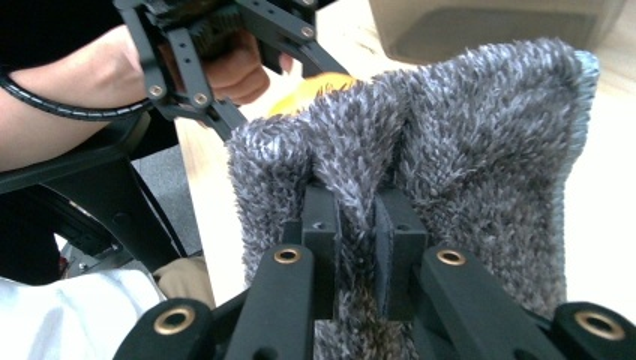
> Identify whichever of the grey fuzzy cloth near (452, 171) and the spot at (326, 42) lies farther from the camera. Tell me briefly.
the spot at (326, 42)
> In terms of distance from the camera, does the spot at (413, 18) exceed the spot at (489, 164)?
Yes
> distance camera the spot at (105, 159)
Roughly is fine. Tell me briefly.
0.35 m.
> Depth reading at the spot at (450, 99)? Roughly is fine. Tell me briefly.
Depth: 0.08 m.
